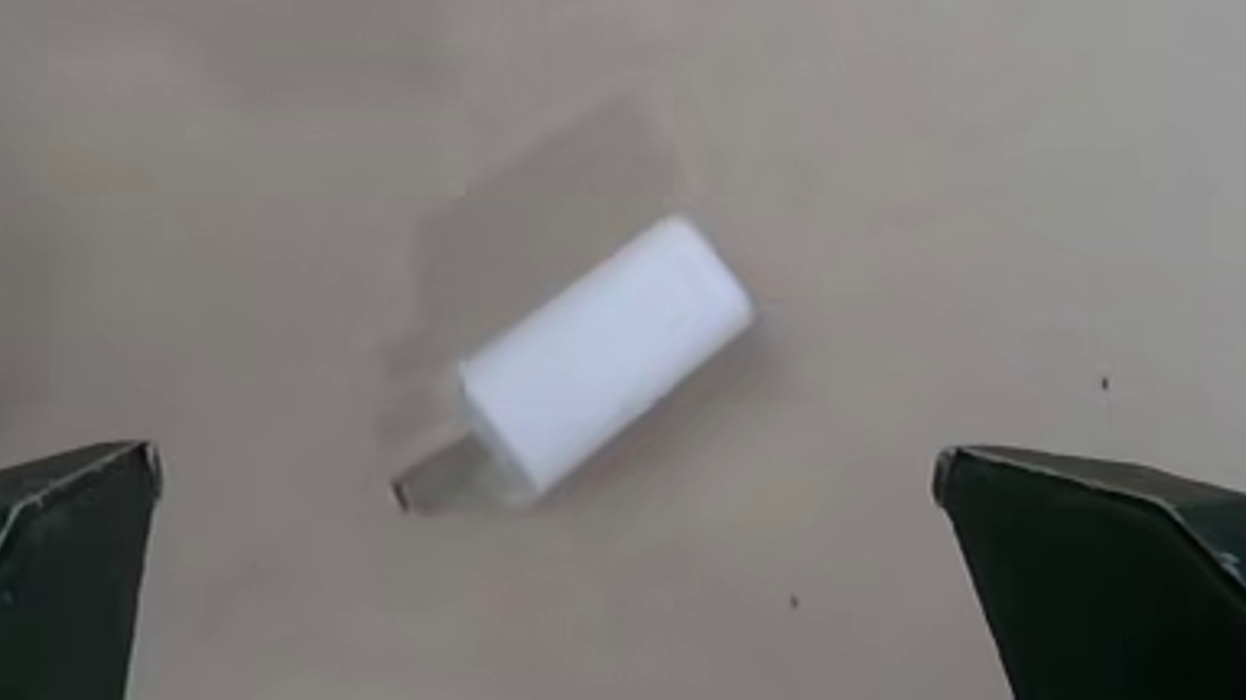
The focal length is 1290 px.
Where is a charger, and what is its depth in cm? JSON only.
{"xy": [603, 356], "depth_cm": 19.3}
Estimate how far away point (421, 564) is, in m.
0.211
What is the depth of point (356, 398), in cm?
21.8
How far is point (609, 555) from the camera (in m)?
0.213
